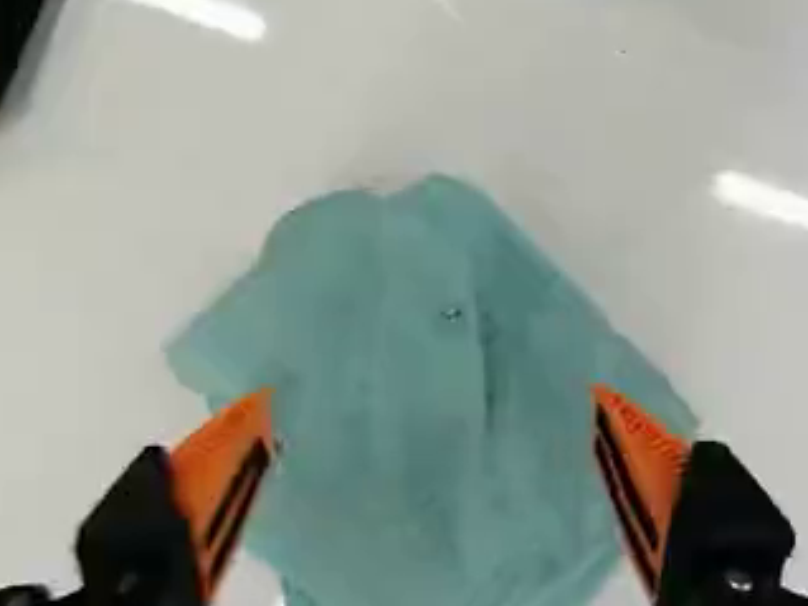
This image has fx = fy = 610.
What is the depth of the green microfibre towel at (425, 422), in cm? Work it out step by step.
True span ≈ 18.2 cm
Edges: (277, 571), (567, 281)
Apparent span = √((567 - 277)² + (571 - 281)²) = 410 px
Distance = focal length × true span / apparent span = 610 × 18.2 / 410 = 27.1 cm
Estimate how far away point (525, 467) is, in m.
0.26
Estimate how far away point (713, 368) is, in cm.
29.1
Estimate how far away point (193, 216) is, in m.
0.29
